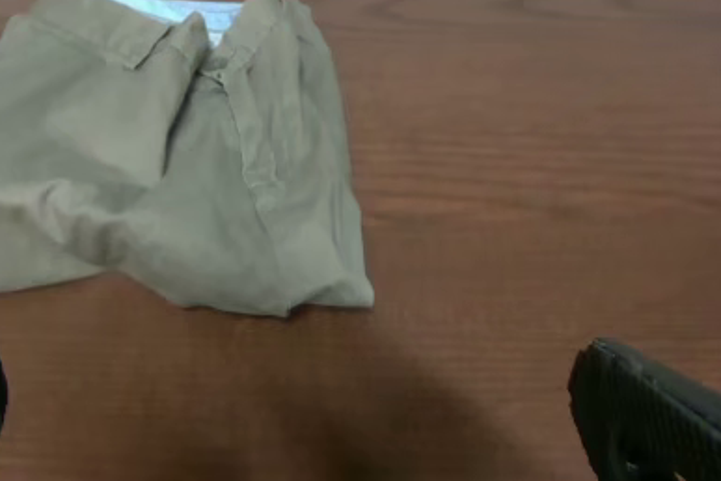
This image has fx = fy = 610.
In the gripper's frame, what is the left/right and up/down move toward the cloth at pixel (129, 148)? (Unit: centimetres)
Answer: left 9, down 7
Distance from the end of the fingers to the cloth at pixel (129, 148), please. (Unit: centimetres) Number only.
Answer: 25
